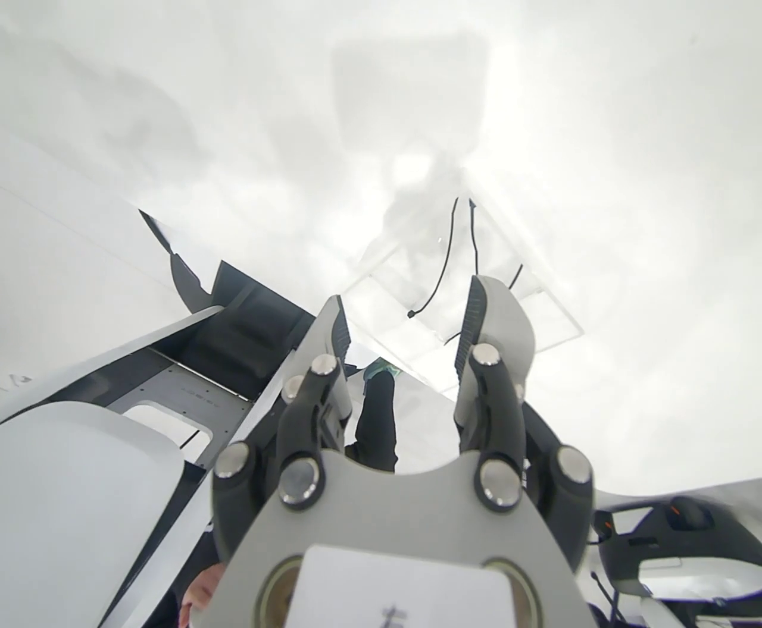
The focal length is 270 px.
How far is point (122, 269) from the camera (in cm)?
116.9
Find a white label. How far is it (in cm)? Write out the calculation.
Location: (342, 587)
Endpoints: (296, 586), (509, 586)
Apparent size = 509 − 296 = 213 px
True size ≈ 3.6 cm
Distance = focal length × true size ÷ apparent size = 270 × 3.6 ÷ 213 = 4.6 cm
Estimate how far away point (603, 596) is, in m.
2.209
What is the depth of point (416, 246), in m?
0.161
